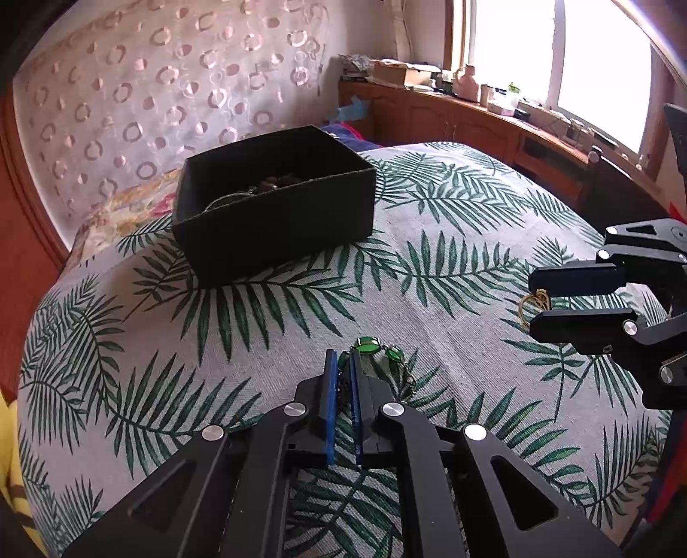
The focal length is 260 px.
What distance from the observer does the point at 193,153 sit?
58.05 inches

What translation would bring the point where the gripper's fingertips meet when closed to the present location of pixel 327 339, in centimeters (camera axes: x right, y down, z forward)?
(-0.8, -0.9, 0.9)

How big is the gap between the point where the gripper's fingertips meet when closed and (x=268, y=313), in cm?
5.3

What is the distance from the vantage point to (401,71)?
1163 mm

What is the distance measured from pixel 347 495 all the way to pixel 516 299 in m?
0.157

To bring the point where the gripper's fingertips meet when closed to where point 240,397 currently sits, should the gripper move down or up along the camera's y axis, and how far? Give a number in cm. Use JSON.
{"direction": "down", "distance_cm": 1.8}

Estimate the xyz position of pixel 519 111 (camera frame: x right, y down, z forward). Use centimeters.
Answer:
(96.1, -98.4, 93.9)

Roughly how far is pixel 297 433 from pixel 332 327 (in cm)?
7.8

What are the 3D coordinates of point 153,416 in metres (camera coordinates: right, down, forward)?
(-0.105, 0.069, 0.106)

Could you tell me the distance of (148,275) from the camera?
17.4cm

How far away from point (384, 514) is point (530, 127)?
1476mm

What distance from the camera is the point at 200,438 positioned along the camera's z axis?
6.1 centimetres

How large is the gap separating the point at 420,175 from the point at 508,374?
0.737 ft

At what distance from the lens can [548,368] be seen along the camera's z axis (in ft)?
0.395

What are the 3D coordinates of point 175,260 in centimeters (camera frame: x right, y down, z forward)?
(-13.6, -2.6, 18.4)

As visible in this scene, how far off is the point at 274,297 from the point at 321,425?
10.0 centimetres

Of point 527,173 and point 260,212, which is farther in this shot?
point 527,173

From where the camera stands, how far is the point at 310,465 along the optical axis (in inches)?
2.54

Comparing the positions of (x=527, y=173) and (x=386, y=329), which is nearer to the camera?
(x=386, y=329)

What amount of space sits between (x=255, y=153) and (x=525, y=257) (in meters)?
0.257

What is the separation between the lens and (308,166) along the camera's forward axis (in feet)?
0.773

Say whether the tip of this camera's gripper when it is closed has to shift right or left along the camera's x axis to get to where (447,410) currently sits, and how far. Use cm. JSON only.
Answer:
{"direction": "right", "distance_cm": 5.1}

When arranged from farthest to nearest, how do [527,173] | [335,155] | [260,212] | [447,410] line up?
[527,173], [335,155], [260,212], [447,410]

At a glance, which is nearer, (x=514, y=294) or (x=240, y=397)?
(x=240, y=397)

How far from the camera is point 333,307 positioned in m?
0.153

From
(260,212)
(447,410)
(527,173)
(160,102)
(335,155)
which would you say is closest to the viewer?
(447,410)

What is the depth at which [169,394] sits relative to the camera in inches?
4.55
